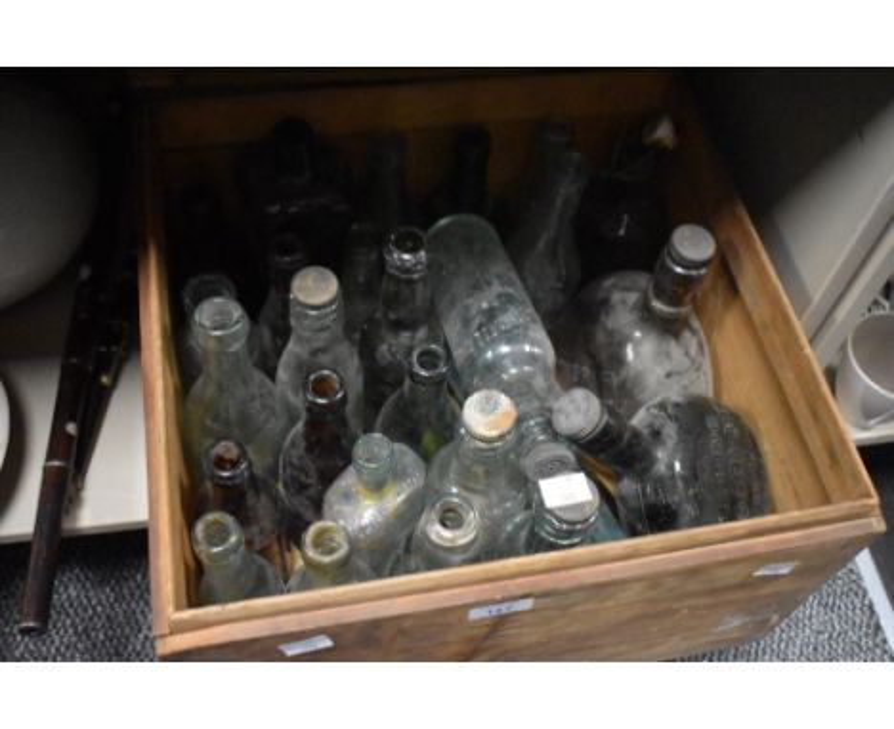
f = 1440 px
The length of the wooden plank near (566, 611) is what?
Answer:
around 0.442 meters
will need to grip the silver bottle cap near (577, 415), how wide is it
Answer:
around 0.032 meters
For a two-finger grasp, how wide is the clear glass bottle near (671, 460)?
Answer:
around 0.096 meters
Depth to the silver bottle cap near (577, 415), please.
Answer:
around 0.861 meters
